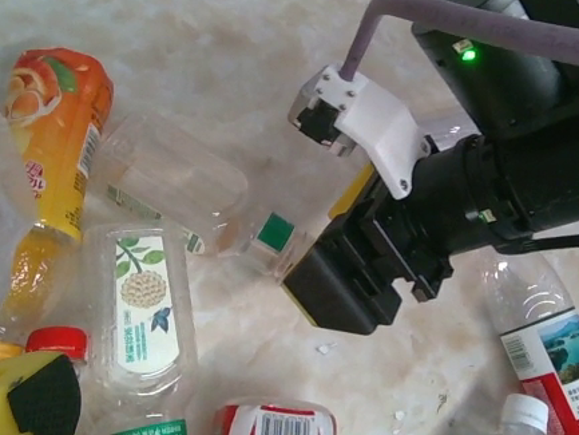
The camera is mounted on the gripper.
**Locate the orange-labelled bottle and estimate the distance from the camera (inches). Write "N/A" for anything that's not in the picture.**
[48, 134], 12.7 inches

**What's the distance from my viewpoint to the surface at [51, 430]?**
About 3.6 inches from the camera.

